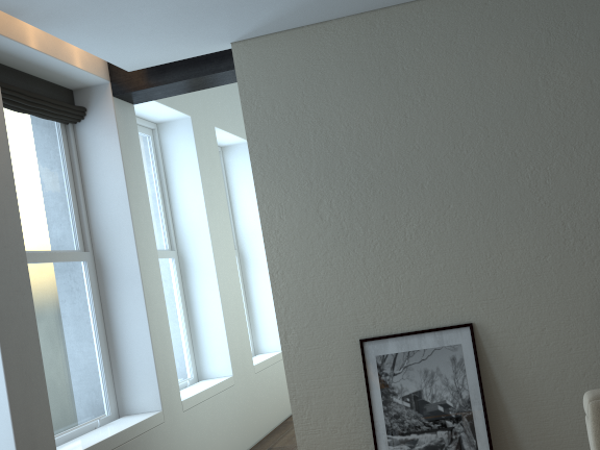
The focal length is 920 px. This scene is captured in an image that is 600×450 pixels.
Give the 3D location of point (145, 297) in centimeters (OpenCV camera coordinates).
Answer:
(-108, 50, 639)

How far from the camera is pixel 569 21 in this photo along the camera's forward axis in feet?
18.3

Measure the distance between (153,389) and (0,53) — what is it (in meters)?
2.46

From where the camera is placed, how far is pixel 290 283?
5879 millimetres

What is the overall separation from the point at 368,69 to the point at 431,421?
7.22 ft

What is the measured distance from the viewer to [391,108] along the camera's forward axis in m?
5.77

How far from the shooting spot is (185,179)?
8.20 m

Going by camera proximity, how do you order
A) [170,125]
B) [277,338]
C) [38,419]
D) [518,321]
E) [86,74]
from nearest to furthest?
[38,419], [518,321], [86,74], [170,125], [277,338]

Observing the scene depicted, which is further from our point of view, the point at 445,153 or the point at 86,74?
the point at 86,74

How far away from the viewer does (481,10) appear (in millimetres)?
5672

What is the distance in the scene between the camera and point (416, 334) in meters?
5.69

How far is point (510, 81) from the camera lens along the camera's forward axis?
563 centimetres

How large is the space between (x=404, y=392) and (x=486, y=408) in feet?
1.66

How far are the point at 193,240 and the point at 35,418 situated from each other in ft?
11.9

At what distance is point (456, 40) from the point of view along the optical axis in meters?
5.70

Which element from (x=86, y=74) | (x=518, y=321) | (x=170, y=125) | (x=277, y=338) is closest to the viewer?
(x=518, y=321)

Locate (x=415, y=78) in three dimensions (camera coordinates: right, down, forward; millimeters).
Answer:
(709, -901, 5746)

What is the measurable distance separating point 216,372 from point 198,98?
2.51 meters

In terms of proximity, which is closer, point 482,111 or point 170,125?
point 482,111

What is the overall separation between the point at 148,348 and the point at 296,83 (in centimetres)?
208

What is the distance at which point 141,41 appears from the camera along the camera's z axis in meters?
5.60

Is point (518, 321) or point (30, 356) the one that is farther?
point (518, 321)

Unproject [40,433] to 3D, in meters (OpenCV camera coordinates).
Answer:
(-1.33, 1.07, 4.67)
